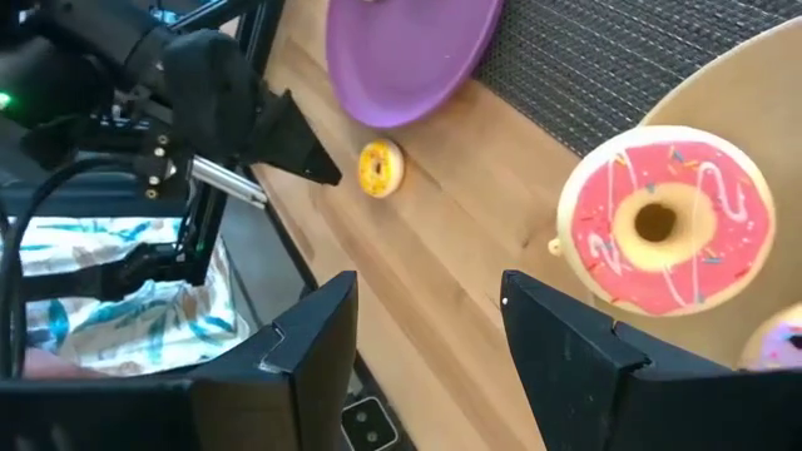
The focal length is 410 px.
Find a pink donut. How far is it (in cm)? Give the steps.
Location: (664, 226)
Endpoints: (666, 127), (666, 315)
Span in the image = 315 − 127 = 188 px
Real span ≈ 7.9 cm
Depth = focal length × real span / span in the image = 410 × 7.9 / 188 = 17.2 cm
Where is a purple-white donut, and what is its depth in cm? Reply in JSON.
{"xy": [780, 341], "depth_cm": 15.7}
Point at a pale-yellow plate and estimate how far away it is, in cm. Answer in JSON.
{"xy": [739, 75], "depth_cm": 17.0}
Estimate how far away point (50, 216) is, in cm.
248.7
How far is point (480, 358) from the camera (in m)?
0.29
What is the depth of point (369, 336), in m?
0.38
